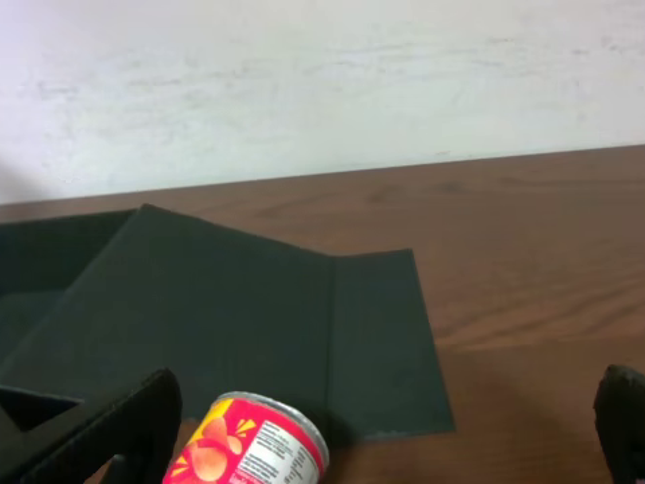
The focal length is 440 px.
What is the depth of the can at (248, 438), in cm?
20.5
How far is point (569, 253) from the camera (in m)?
0.41
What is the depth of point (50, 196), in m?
0.63
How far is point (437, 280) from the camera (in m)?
0.39
